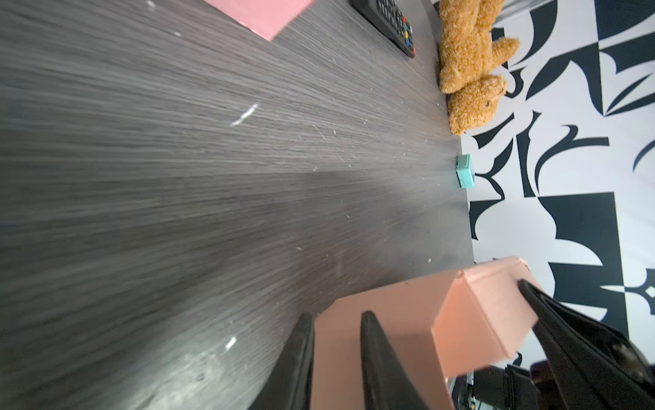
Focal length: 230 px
Please report the left/right offset of the black remote from the gripper. 6.8 centimetres to the right
How far back from the lens is the black remote? 26.9 centimetres
